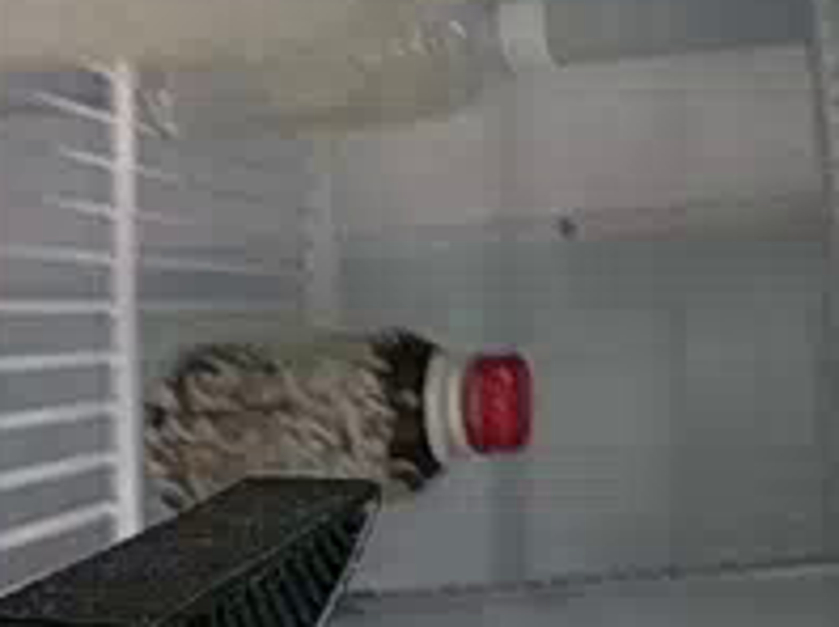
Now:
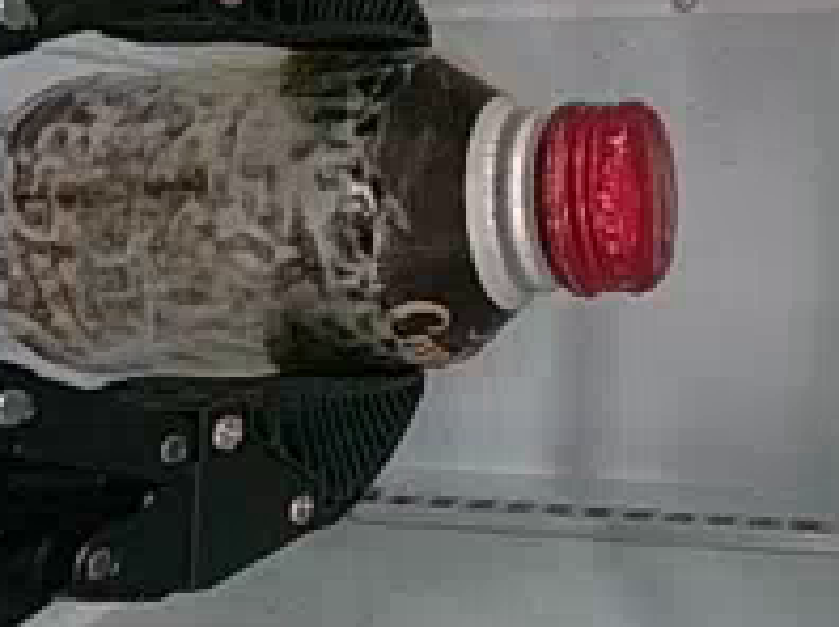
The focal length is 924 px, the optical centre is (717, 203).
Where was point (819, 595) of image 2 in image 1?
[680, 606]
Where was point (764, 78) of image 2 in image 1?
[625, 277]
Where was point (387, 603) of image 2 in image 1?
out of view
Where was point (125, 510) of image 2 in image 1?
on the gripper
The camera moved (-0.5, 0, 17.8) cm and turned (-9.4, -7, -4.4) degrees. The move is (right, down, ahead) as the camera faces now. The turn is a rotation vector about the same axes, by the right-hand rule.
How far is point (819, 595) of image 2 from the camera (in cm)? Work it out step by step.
Match in image 1: (680, 606)
Lens distortion: small
Corrected for the turn = (680, 606) rotated by (9.4, 7, 4.4) degrees = (769, 437)
Disparity in y = 437 − 595 = -158 px
Pixels from centre = 437 − 203 = 234 px
Depth = (focal length × move down − pixels from centre × move ahead) / disparity = (924 × 0 − 234 × 17.8) / (-158) = (0 − 4165.2) / (-158) = -4165.2 / (-158) = 26.4 cm
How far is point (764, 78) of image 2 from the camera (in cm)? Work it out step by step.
Match in image 1: (625, 277)
Lens distortion: small
Corrected for the turn = (625, 277) rotated by (9.4, 7, 4.4) degrees = (739, 122)
Disparity in y = 122 − 78 = 44 px
Pixels from centre = 122 − 203 = -81 px
Depth = (focal length × move down − pixels from centre × move ahead) / disparity = (924 × 0 − (-81) × 17.8) / 44 = (0 − (-1441.8)) / 44 = 1441.8 / 44 = 32.8 cm
